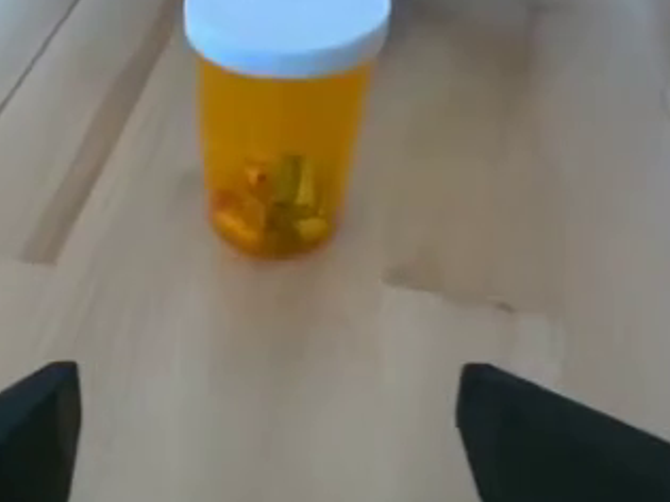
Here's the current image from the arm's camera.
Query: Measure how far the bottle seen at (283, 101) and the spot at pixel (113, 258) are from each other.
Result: Around 69 millimeters
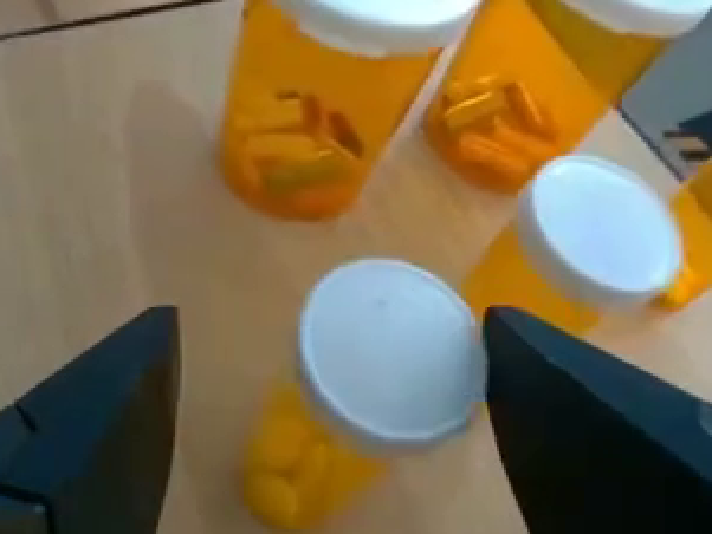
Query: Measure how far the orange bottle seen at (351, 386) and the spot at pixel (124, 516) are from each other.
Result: Around 31 millimeters
